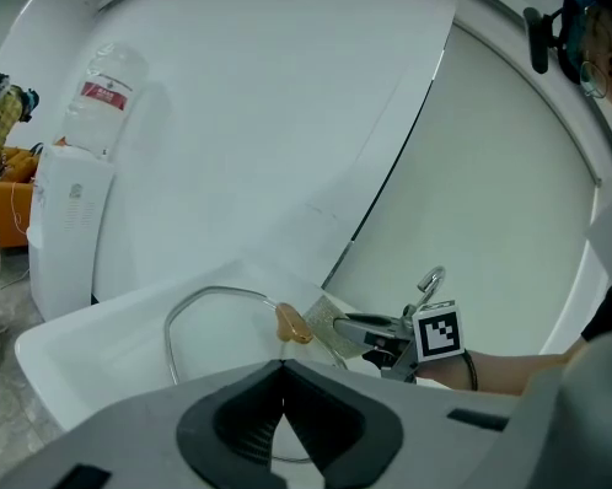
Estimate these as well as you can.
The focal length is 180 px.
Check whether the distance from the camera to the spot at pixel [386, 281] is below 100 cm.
Yes.
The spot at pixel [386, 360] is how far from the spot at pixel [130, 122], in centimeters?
128.3 cm.
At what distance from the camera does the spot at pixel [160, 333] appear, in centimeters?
15.6 cm.
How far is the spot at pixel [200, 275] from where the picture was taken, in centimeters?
28.7 cm.
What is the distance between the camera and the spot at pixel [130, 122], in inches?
23.3 in.
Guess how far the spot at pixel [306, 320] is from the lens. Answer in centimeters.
33.0 cm.
